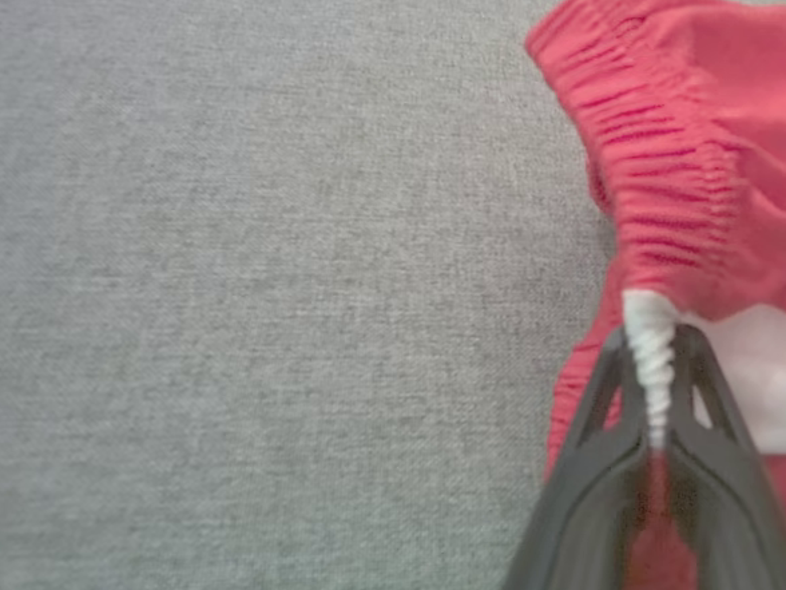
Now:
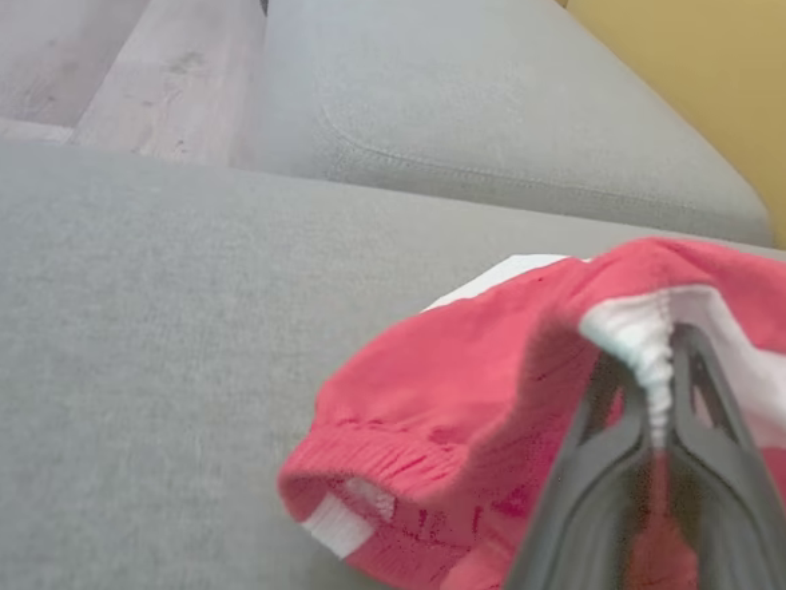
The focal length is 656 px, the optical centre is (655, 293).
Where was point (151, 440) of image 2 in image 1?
[456, 159]
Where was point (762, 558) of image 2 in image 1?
on the gripper
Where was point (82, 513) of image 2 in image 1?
[388, 232]
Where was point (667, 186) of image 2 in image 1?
out of view
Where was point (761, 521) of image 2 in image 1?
on the gripper
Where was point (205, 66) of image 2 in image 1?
out of view
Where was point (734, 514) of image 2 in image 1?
on the gripper
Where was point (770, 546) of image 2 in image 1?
on the gripper
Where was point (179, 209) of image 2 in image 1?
out of view
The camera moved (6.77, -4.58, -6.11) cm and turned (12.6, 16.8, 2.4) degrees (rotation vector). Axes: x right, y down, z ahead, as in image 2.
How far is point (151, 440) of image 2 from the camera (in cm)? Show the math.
Match in image 1: (456, 159)
Lens distortion: too large to triangulate
Depth ≈ 21.6 cm
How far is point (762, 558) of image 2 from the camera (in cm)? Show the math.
Match in image 1: it moves with the camera, so can't triangulate
Depth ≈ 6.4 cm
